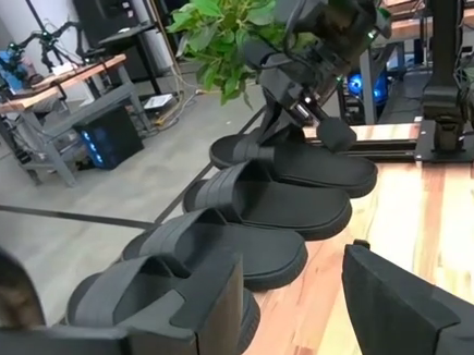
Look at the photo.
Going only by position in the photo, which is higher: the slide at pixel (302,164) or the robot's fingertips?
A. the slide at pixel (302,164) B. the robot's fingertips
A
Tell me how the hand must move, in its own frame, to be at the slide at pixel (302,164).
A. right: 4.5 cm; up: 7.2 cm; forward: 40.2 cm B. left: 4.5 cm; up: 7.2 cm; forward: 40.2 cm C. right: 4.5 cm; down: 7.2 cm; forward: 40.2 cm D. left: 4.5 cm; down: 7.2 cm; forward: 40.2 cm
C
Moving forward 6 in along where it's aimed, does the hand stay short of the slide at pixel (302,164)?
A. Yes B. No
A
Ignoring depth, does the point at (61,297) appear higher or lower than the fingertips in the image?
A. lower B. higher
A
